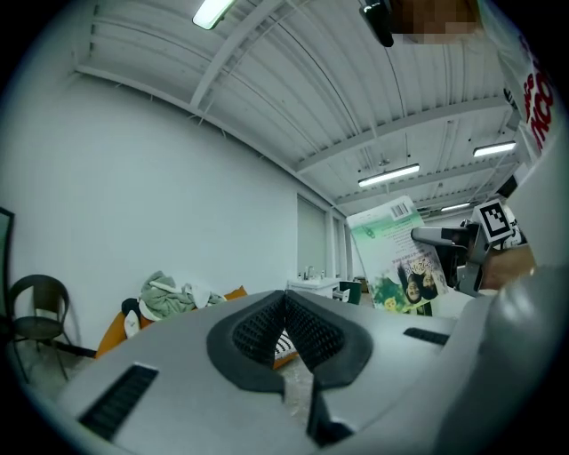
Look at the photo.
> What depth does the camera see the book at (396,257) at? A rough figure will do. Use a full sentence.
Looking through the camera, the book at (396,257) is about 0.2 m away.
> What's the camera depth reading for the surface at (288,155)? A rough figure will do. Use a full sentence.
The depth of the surface at (288,155) is 2.4 m.
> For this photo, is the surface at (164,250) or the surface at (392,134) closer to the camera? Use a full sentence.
Out of the surface at (164,250) and the surface at (392,134), closest to the camera is the surface at (164,250).
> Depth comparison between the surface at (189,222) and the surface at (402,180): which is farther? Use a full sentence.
For the surface at (189,222) versus the surface at (402,180), the deeper object is the surface at (402,180).
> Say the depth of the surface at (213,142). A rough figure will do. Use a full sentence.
The surface at (213,142) is at a depth of 1.6 m.
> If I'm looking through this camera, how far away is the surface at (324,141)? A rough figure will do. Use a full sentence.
The range from the camera to the surface at (324,141) is 2.0 m.
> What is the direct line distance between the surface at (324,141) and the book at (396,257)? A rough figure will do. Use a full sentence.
As the crow flies, the surface at (324,141) to the book at (396,257) is 2.3 m.
